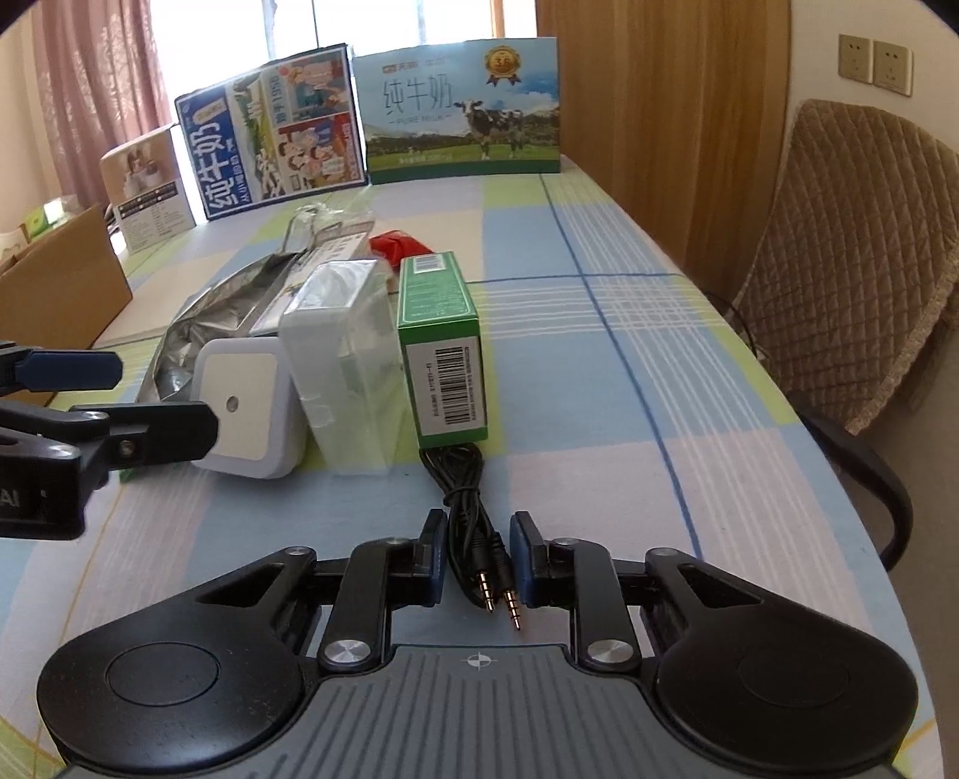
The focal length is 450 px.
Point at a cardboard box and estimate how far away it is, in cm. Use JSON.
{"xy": [437, 323], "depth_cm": 15.7}
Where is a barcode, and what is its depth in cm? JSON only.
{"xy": [451, 361], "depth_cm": 16.6}
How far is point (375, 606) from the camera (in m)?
0.068
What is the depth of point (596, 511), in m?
0.179
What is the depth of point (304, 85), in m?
0.455
